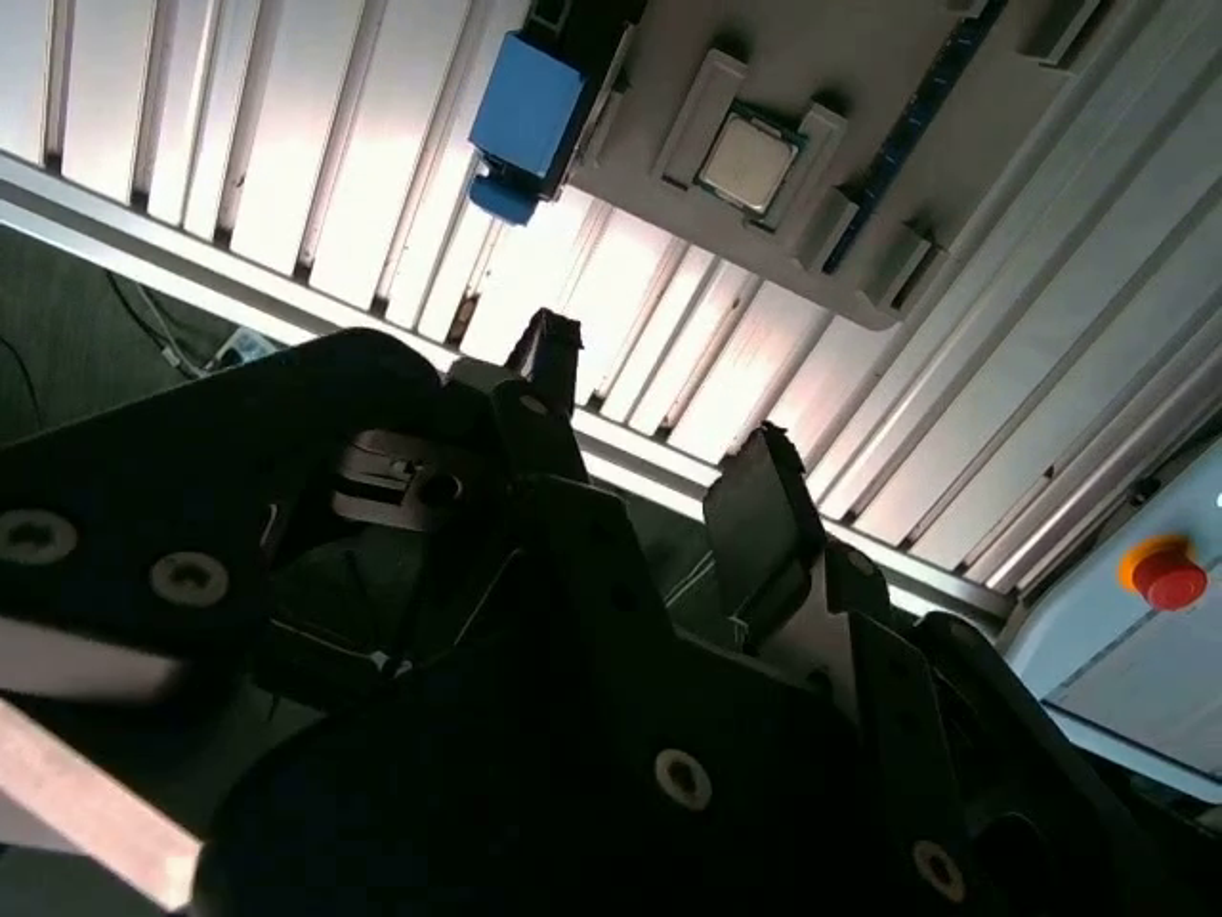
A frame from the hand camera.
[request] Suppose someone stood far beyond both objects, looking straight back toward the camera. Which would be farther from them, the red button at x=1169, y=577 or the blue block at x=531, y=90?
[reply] the blue block
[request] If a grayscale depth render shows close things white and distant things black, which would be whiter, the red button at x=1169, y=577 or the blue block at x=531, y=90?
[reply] the blue block
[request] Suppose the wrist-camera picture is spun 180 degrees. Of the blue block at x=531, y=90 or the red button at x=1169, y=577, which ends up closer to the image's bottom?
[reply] the blue block
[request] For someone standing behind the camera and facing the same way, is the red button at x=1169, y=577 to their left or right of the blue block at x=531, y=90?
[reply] right
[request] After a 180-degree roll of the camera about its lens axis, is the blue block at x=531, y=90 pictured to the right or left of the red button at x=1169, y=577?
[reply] right
